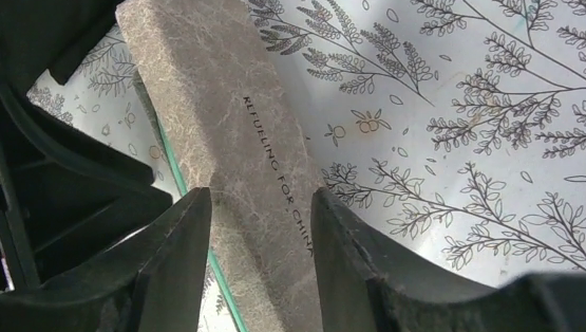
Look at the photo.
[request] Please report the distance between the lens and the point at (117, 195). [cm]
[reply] 21.8
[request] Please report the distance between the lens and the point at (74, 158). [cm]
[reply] 19.1
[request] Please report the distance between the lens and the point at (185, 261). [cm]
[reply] 10.0
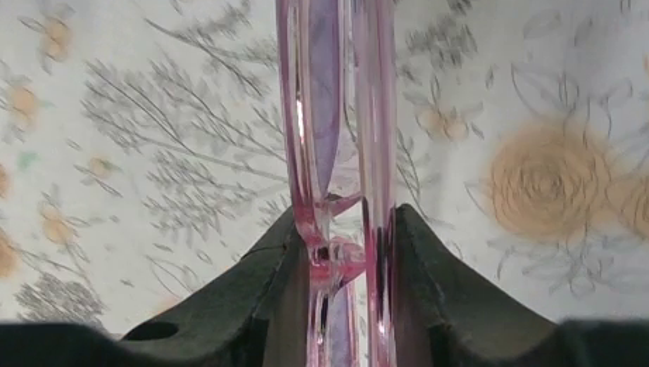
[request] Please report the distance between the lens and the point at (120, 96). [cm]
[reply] 24.5
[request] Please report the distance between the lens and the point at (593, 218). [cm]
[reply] 21.4
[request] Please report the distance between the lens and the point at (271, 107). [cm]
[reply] 23.0
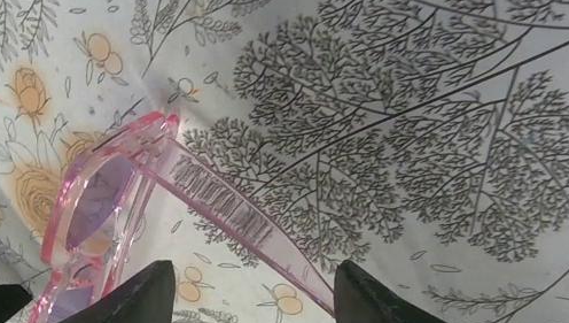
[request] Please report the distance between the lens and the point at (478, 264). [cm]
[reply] 16.1
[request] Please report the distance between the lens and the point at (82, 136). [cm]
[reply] 20.0
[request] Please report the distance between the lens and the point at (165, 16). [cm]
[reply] 16.5
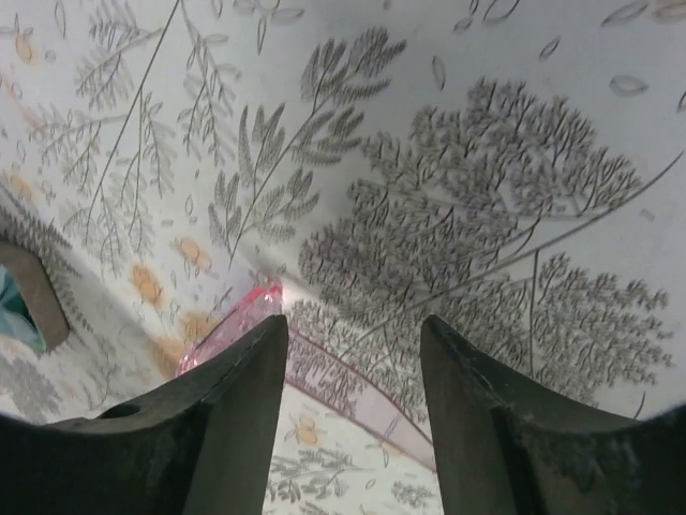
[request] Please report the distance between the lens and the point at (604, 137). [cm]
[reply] 10.5
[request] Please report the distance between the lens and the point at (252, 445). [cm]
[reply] 9.8
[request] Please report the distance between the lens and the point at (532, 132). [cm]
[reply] 11.2
